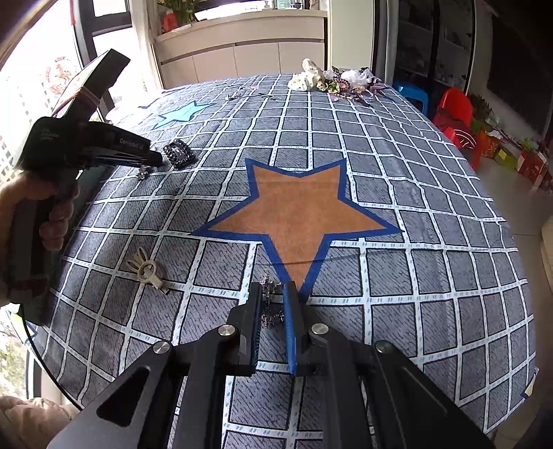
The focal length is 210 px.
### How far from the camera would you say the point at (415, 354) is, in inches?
The depth is 3.7 in.

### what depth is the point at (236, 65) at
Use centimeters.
Roughly 104.7 cm.

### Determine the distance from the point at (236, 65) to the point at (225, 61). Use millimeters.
I get 82 mm.

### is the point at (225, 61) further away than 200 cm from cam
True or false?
False.

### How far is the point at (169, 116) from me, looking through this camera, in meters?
0.342 m.

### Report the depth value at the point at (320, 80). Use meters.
Somewhere near 0.344 m.

